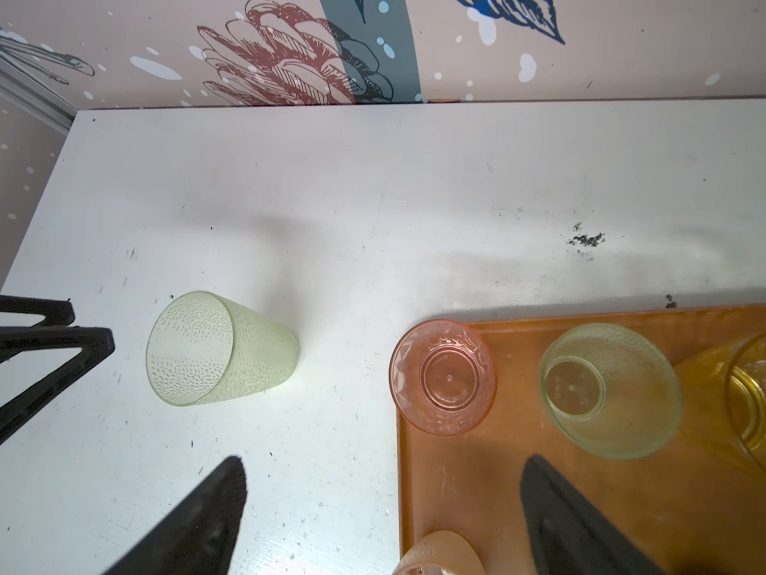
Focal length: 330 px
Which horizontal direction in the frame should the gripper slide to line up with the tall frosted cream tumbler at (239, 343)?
Left.
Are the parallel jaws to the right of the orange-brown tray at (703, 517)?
No.
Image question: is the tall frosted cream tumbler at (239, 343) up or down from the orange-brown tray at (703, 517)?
Up.
